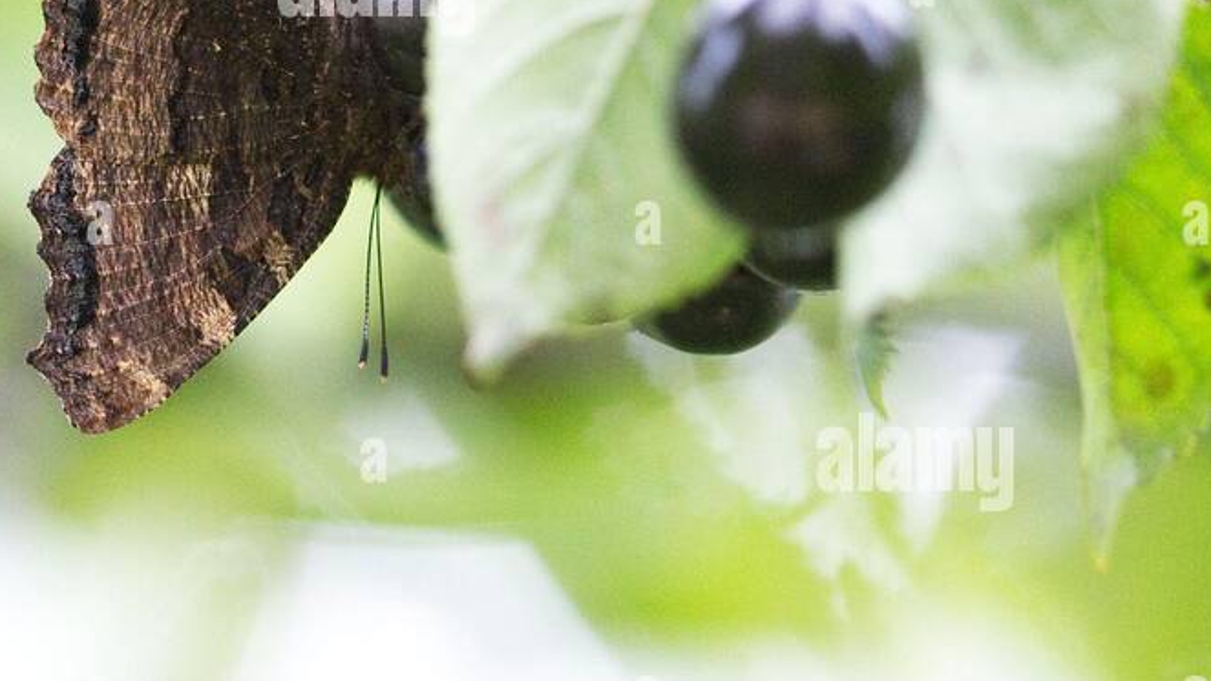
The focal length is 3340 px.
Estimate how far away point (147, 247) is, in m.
0.174
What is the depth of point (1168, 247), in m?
0.172
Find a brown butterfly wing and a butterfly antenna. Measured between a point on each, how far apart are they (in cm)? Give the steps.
Brown butterfly wing: pixel (178, 134), depth ≈ 17.7 cm
Butterfly antenna: pixel (382, 311), depth ≈ 23.1 cm
Gap across the image ≈ 1.7 cm
Depth gap = 23.1 - 17.7 = 5.4 cm
Straight-line distance = √(gap across the image² + depth gap²) = √(1.7² + 5.4²) = 5.7 cm
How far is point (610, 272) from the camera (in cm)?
15.1
